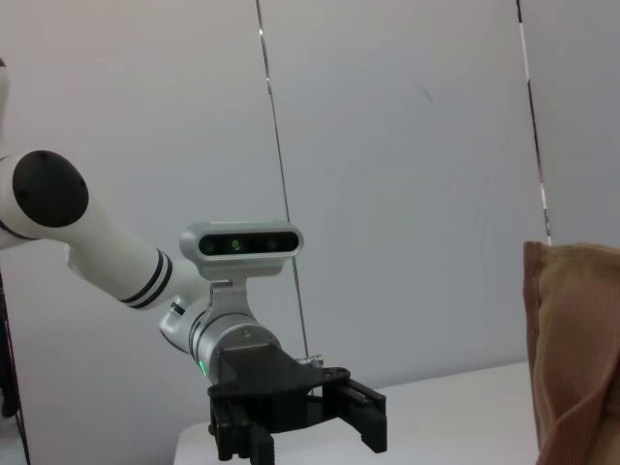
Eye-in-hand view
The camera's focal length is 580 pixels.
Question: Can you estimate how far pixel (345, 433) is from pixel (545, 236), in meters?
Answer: I get 0.436 metres.

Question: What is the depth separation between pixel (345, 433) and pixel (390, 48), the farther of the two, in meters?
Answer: That's about 0.131 metres.

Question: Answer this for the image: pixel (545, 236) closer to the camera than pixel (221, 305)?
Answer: no

